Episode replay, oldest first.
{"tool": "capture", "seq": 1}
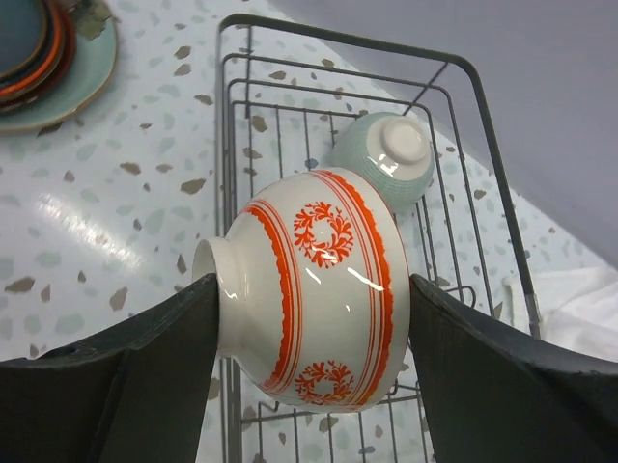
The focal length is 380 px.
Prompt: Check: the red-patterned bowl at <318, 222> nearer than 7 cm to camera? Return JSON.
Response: {"estimate": false}

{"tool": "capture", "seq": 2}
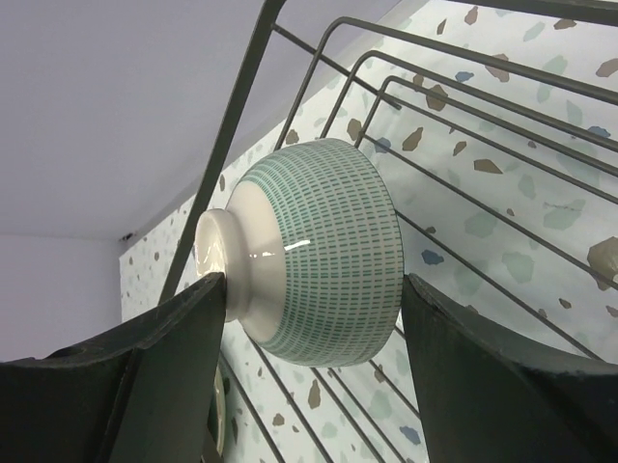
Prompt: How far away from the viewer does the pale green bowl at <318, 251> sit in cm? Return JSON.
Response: {"estimate_cm": 13.0}

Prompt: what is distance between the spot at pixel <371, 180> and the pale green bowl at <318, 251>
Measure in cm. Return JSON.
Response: {"estimate_cm": 3.3}

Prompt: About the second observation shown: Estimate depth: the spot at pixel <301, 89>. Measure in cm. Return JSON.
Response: {"estimate_cm": 22.6}

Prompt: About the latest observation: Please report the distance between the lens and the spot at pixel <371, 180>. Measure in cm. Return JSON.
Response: {"estimate_cm": 13.9}

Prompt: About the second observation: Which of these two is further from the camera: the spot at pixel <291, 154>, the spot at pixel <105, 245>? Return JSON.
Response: {"estimate": "spot at pixel <105, 245>"}

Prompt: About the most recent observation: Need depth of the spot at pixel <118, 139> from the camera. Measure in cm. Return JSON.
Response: {"estimate_cm": 39.7}

